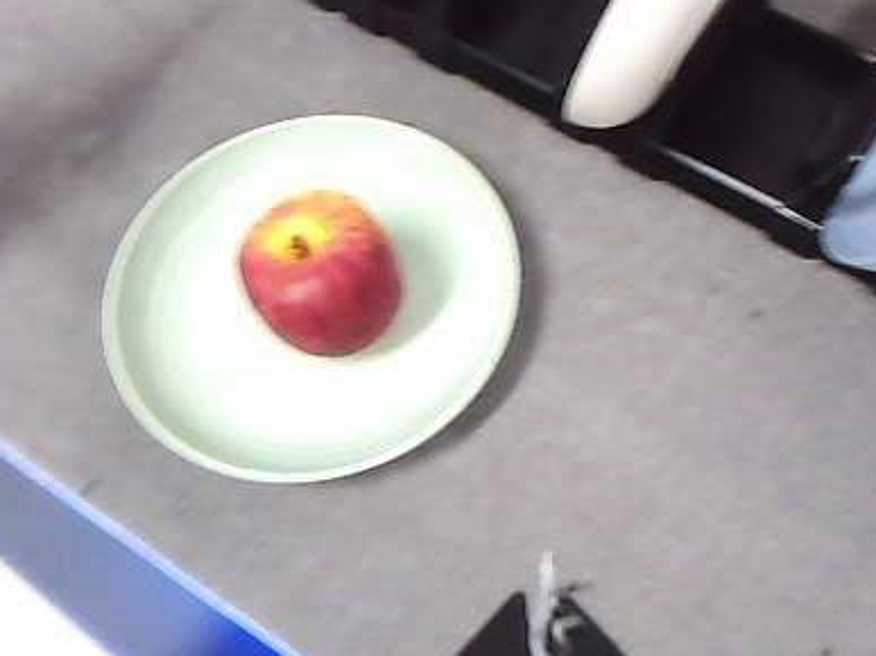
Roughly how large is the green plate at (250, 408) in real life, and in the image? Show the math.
Real size ~ 20.2 cm
Opposite edges: (109, 366), (513, 232)
Apparent size = sqrt((513 - 109)**2 + (366 - 232)**2) = 426 px
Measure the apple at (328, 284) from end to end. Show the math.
Real size ~ 7.3 cm
Opposite edges: (277, 207), (367, 342)
Apparent size = sqrt((367 - 277)**2 + (342 - 207)**2) = 162 px
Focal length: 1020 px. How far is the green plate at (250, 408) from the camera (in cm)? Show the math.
Distance = focal length * real size / apparent size = 1020 * 20.2 / 426 = 48.4 cm
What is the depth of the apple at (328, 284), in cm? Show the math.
Distance = focal length * real size / apparent size = 1020 * 7.3 / 162 = 46.0 cm
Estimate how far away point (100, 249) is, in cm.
53.6
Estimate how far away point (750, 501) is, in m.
0.467
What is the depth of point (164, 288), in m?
0.511
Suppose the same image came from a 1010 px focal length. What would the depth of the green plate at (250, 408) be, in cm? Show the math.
Distance = focal length * real size / apparent size = 1010 * 20.2 / 426 = 47.9 cm
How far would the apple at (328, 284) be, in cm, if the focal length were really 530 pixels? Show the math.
Distance = focal length * real size / apparent size = 530 * 7.3 / 162 = 23.9 cm
